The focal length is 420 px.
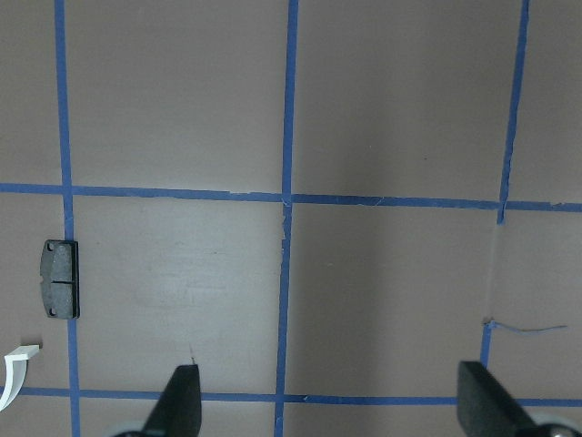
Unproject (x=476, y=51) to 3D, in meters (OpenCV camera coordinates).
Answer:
(0.195, -0.178, 0.450)

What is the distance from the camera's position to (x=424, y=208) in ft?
1.55

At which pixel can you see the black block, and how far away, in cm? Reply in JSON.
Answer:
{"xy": [60, 279], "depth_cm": 47.0}

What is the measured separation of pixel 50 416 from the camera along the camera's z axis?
50.0cm

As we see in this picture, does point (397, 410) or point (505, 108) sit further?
point (397, 410)

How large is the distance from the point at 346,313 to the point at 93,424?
1.090 ft

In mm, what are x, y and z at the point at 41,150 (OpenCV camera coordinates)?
(-275, -73, 455)

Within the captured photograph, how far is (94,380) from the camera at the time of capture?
0.49m

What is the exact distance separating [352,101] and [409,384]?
338mm

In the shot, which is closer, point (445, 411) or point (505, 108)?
point (505, 108)

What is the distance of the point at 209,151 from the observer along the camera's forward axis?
45.9 cm

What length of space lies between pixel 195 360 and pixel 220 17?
0.38m

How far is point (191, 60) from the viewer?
444 mm

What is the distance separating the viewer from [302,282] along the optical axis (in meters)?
0.48

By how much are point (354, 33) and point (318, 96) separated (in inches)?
2.92

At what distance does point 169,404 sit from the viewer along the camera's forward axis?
11.7cm

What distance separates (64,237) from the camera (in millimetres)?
469

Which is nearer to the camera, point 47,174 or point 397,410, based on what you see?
point 47,174
